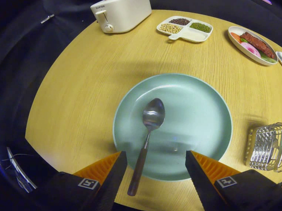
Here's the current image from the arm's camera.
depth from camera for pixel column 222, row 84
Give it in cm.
21 centimetres

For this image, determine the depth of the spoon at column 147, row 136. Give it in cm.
20 centimetres

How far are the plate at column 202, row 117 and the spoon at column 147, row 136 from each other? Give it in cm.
10 centimetres

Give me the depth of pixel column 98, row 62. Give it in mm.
300 millimetres

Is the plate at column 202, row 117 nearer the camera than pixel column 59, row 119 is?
yes

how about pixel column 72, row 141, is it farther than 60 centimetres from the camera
no

